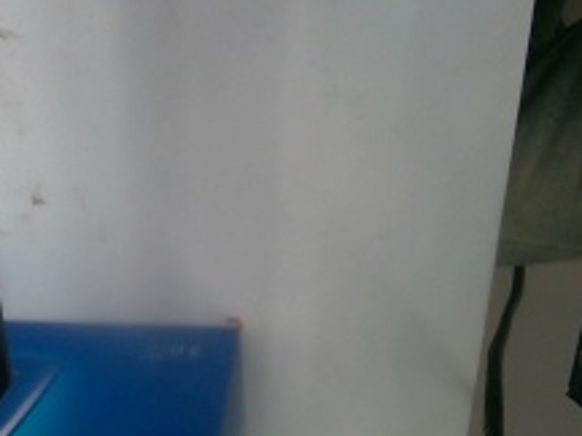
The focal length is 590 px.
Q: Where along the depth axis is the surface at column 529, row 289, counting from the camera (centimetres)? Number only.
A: 106.0
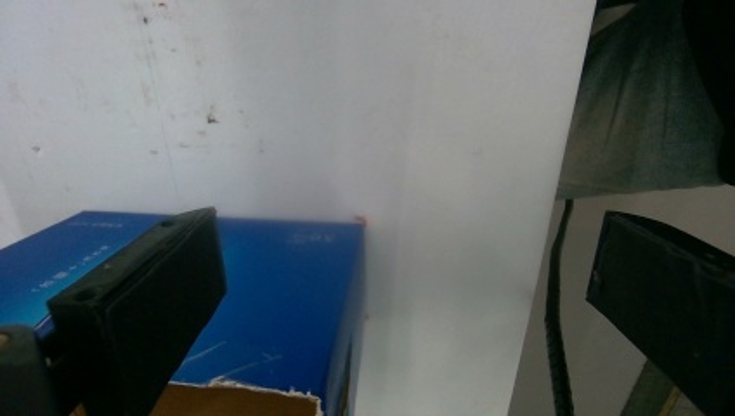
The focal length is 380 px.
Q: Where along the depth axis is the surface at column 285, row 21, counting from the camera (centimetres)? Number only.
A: 24.9
